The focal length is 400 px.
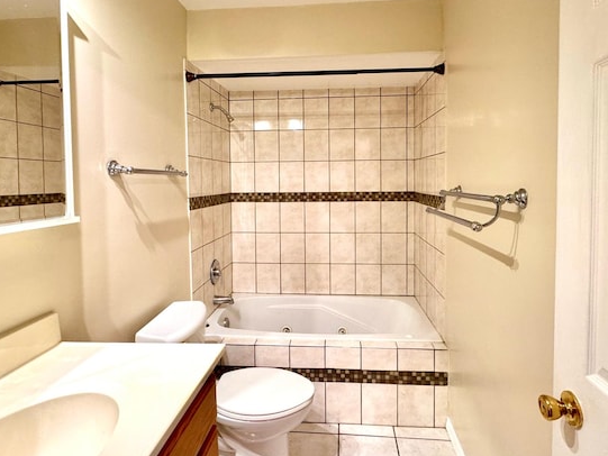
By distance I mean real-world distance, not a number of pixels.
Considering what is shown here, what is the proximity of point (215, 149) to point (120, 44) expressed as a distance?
1226 mm

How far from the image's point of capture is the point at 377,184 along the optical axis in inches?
122

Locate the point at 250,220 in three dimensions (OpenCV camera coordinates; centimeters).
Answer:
(-44, -6, 324)

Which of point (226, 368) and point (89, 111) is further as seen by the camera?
point (226, 368)

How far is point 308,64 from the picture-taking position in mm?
2415

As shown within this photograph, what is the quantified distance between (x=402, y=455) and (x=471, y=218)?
1.26 m

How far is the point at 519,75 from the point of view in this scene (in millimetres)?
1237

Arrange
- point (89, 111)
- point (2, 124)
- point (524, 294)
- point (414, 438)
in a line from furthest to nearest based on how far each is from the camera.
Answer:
point (414, 438) > point (89, 111) > point (524, 294) > point (2, 124)

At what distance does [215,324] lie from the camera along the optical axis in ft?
8.37

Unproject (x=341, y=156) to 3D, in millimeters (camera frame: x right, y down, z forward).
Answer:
(292, -560, 3105)

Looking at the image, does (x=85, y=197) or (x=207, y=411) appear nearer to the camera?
(x=207, y=411)

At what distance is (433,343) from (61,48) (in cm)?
214

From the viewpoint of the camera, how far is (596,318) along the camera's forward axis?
0.65 metres

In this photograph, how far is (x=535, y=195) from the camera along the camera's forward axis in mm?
1133

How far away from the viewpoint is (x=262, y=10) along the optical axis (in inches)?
89.4

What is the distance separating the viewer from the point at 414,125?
2988mm

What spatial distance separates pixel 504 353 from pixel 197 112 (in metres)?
2.08

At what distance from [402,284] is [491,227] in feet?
5.61

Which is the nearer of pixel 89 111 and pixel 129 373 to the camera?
pixel 129 373

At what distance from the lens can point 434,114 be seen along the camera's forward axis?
236 cm

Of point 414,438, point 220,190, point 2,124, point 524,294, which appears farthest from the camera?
point 220,190

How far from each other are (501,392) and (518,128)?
919 mm

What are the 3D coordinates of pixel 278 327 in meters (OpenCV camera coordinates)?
(-0.20, 0.77, 3.10)
